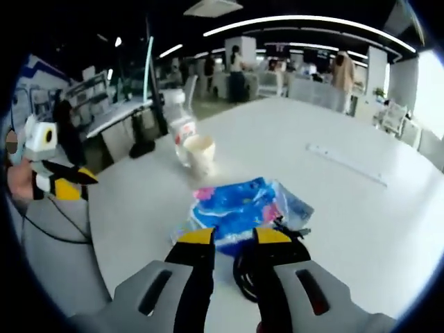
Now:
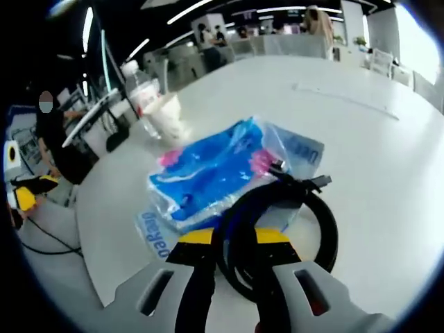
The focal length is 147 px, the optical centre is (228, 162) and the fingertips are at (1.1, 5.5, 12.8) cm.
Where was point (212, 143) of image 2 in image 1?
[238, 191]
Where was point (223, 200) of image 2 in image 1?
[240, 234]
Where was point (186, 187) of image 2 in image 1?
[216, 220]
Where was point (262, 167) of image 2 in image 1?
[270, 217]
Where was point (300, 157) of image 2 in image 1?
[296, 214]
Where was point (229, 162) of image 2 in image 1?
[249, 210]
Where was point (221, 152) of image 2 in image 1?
[245, 201]
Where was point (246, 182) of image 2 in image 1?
[258, 224]
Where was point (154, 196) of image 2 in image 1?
[193, 222]
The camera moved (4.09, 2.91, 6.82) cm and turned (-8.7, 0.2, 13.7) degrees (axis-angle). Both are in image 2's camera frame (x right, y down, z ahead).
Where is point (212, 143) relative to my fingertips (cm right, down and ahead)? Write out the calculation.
Same point in image 1: (238, 191)
Lens distortion: small
Corrected for the turn = (238, 191) rotated by (8.7, -0.2, -13.7) degrees = (241, 165)
Parallax in x = 241 − 212 = 29 px
Pixels from centre = 241 − 228 = 13 px
Depth = (focal length × move right − pixels from centre × move ahead) / parallax = (147 × 4.09 − 13 × 6.82) / 29 = (601.23 − 88.66) / 29 = 512.57 / 29 = 17.7 cm
Right of the camera = (x − centre x) × depth / focal length = (212 − 228) × 17.7 / 147 = -1.9 cm
Down from the camera = (y − centre y) × depth / focal length = (143 − 162) × 17.7 / 147 = -2.3 cm
From the fingertips = (right, down, depth) − fingertips = (-1.9, -2.3, 17.7) − (1.1, 5.5, 12.8) = (-3.0, -7.8, 4.9) cm
Would closing now pinch that exact spot? no
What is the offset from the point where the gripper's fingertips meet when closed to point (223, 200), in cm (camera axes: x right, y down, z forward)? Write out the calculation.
Same point in image 1: (240, 234)
Lens distortion: too large to triangulate
Estimated depth ≈ 13.4 cm
Right of the camera = (x − centre x) × depth / focal length = (223 − 228) × 13.4 / 147 = -0.5 cm
Down from the camera = (y − centre y) × depth / focal length = (200 − 162) × 13.4 / 147 = 3.5 cm
From the fingertips = (right, down, depth) − fingertips = (-0.5, 3.5, 13.4) − (1.1, 5.5, 12.8) = (-1.6, -2.0, 0.6) cm
Would closing now pinch that exact spot? no
